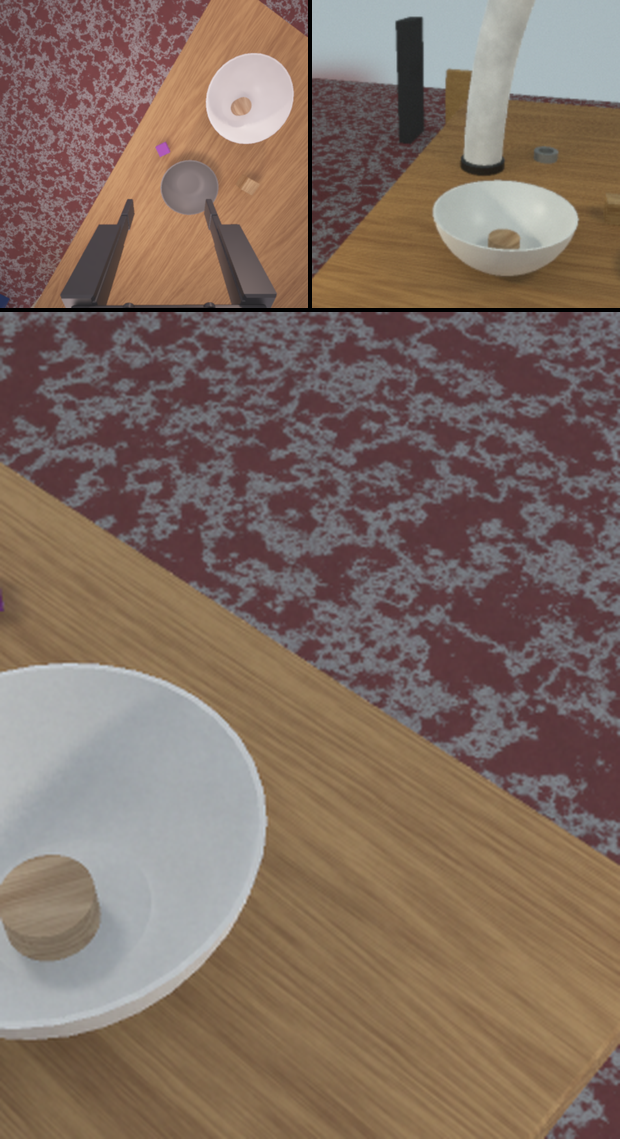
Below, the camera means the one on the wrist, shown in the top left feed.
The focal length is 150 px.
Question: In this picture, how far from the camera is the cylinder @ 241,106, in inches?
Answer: 13.8 in.

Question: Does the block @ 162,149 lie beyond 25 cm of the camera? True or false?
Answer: True.

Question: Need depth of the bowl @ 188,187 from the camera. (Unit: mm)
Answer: 429 mm.

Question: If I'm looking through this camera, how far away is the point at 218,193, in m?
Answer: 0.423 m.

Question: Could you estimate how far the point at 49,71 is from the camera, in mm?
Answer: 1384 mm.

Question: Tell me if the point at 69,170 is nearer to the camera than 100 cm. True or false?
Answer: False.

